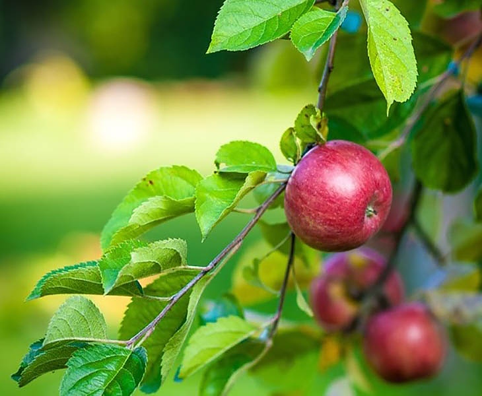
the dark green leaf near (165, 326) depth from viewpoint (inches) = 32.1
